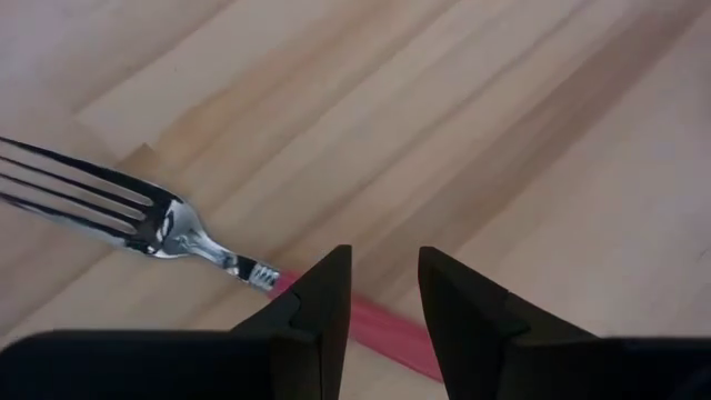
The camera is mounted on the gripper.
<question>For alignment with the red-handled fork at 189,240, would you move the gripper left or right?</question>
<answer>left</answer>
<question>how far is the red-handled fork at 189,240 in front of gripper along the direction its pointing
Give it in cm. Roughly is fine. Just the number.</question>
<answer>3</answer>
